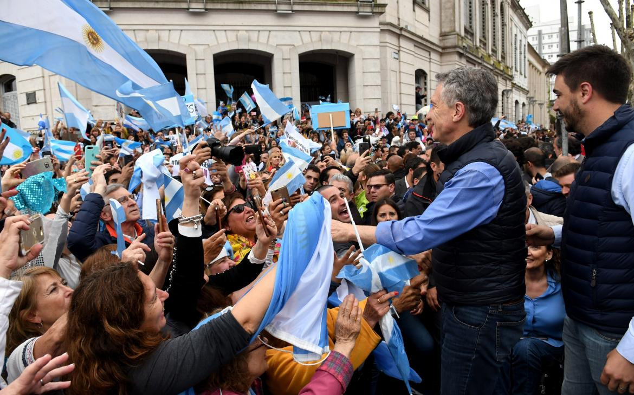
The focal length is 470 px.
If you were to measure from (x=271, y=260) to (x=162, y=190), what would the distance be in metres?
2.81

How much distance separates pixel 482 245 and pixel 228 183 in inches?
129

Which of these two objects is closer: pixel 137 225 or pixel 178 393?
pixel 178 393

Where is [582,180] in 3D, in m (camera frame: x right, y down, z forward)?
(1.27, -0.08, 2.26)

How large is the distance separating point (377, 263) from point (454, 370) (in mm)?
680

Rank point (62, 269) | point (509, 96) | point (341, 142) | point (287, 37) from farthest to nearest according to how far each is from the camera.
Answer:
point (509, 96), point (287, 37), point (341, 142), point (62, 269)

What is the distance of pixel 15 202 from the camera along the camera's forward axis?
372cm

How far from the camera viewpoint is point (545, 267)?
12.0 ft

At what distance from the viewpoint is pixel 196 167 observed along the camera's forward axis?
2.70 m

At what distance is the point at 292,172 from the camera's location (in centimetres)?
470

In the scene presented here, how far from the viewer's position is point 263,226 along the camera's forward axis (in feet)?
9.52

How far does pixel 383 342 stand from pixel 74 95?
17789 mm

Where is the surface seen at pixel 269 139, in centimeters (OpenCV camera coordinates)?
(-135, -165, 1344)

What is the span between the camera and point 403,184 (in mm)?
6918

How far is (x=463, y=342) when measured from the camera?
2.44 meters

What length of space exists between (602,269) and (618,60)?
3.19 feet

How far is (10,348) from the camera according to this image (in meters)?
2.33

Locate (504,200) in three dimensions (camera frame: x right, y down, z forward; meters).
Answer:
(0.92, 0.02, 2.31)

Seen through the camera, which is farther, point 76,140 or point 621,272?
point 76,140

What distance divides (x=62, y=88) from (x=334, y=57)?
53.8 ft

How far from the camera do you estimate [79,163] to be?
7.39 m

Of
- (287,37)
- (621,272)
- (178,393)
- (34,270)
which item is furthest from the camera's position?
(287,37)

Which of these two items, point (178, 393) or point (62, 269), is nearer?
point (178, 393)
